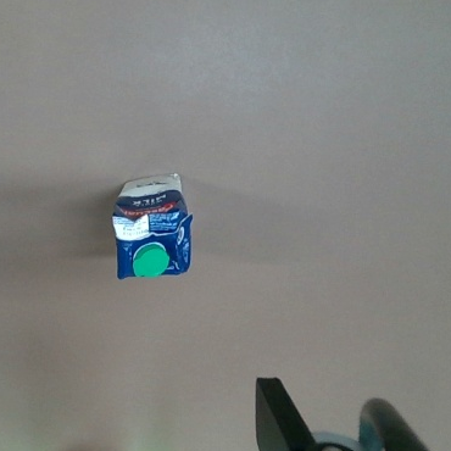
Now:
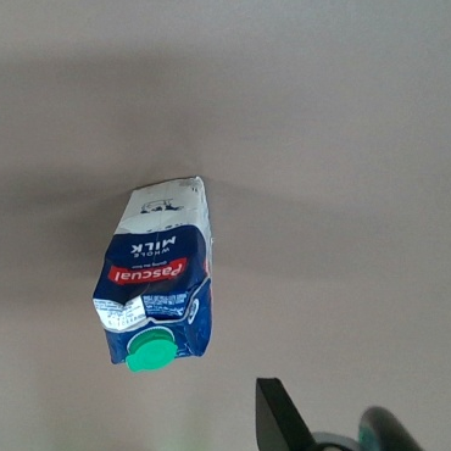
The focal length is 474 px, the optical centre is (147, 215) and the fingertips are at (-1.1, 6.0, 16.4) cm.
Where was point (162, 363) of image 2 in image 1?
[157, 270]
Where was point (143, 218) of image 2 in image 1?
[139, 189]
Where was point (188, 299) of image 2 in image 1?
[178, 220]
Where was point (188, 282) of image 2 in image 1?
[178, 210]
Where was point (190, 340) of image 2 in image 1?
[178, 257]
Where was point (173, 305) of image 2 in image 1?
[169, 220]
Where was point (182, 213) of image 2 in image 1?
[168, 185]
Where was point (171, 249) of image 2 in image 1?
[163, 200]
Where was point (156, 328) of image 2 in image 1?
[155, 243]
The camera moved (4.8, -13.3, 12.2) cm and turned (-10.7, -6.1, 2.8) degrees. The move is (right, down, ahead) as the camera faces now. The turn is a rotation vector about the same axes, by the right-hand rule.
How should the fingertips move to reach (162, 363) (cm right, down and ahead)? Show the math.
Same point in image 1: (157, 270)
Lens distortion: small
Without the rotation = (157, 270) rotated by (10.7, 6.1, -2.8) degrees = (208, 179)
Shift in y = 179 - 363 = -184 px
Pixels from centre = 179 - 215 = -36 px
Depth = (focal length * move down - pixels from centre * move ahead) / shift = (474 * (-13.3) - (-36) * 12.2) / (-184) = (-6304.2 - (-439.2)) / (-184) = -5865 / (-184) = 31.9 cm
Right of the camera = (x - centre x) * depth / focal length = (162 - 147) * 31.9 / 474 = 1.0 cm
Down from the camera = (y - centre y) * depth / focal length = (363 - 215) * 31.9 / 474 = 10.0 cm
Offset = (right, down, depth) - fingertips = (1.0, 10.0, 31.9) - (-1.1, 6.0, 16.4) = (2.1, 4.0, 15.5) cm
Between the fingers? no
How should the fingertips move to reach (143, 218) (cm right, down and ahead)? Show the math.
Same point in image 1: (139, 189)
Lens distortion: small
Without the rotation = (139, 189) rotated by (10.7, 6.1, -2.8) degrees = (187, 97)
Shift in y = 97 - 218 = -121 px
Pixels from centre = 97 - 215 = -118 px
Depth = (focal length * move down - pixels from centre * move ahead) / shift = (474 * (-13.3) - (-118) * 12.2) / (-121) = (-6304.2 - (-1439.6)) / (-121) = -4864.6 / (-121) = 40.2 cm
Right of the camera = (x - centre x) * depth / focal length = (143 - 147) * 40.2 / 474 = -0.3 cm
Down from the camera = (y - centre y) * depth / focal length = (218 - 215) * 40.2 / 474 = 0.3 cm
Offset = (right, down, depth) - fingertips = (-0.3, 0.3, 40.2) - (-1.1, 6.0, 16.4) = (0.8, -5.7, 23.8) cm
Between the fingers? no
